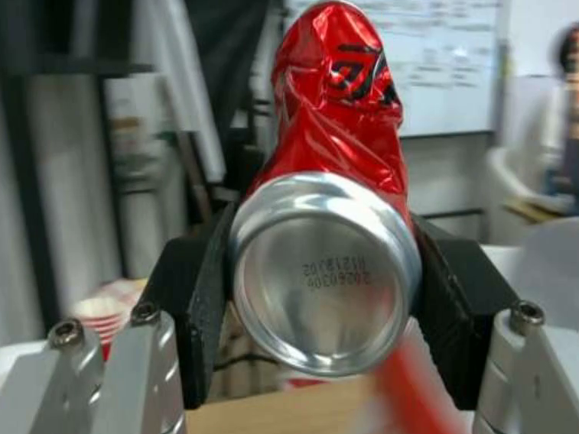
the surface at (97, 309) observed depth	99 centimeters.
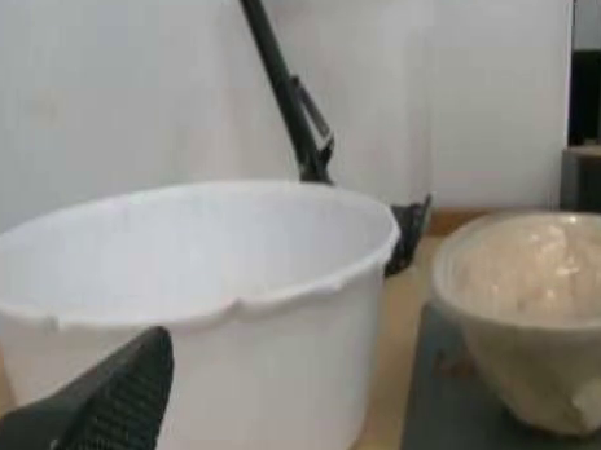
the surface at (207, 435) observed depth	29 centimeters.
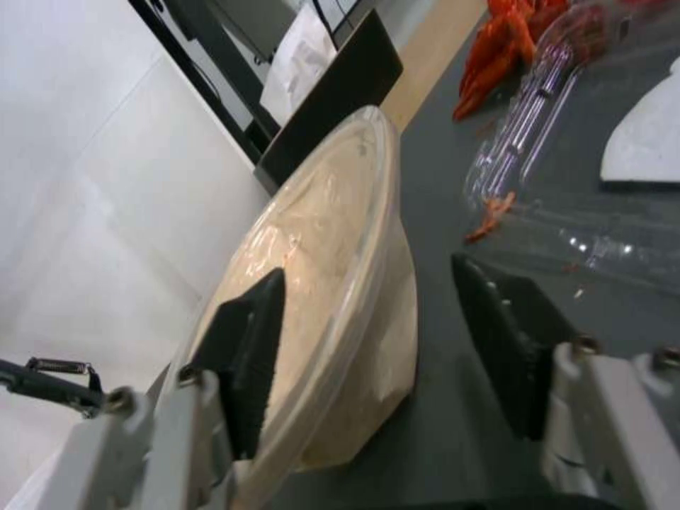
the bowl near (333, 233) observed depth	22 centimeters.
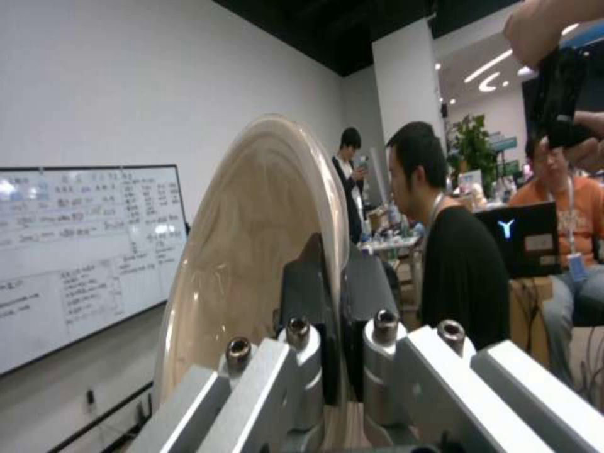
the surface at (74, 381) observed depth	211 centimeters.
